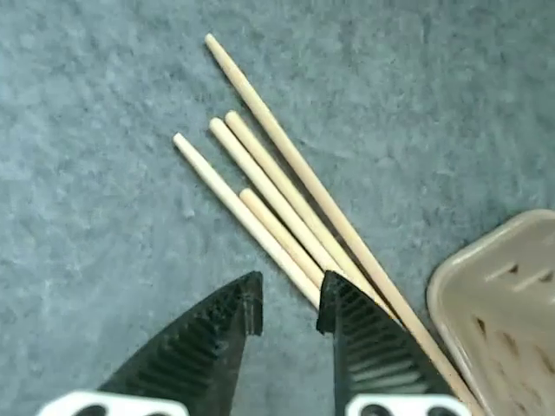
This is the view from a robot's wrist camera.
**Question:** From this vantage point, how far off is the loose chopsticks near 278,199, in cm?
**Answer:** Roughly 15.7 cm.

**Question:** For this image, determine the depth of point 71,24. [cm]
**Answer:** About 15.5 cm.

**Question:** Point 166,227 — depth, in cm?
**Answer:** 15.8 cm, roughly.

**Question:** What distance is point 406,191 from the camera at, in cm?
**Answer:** Looks like 16.8 cm.

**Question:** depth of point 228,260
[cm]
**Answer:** Roughly 16.0 cm.

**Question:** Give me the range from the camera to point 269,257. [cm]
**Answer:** Close to 16.2 cm.

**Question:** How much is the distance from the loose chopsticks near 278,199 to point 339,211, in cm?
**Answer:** The distance is about 2.6 cm.

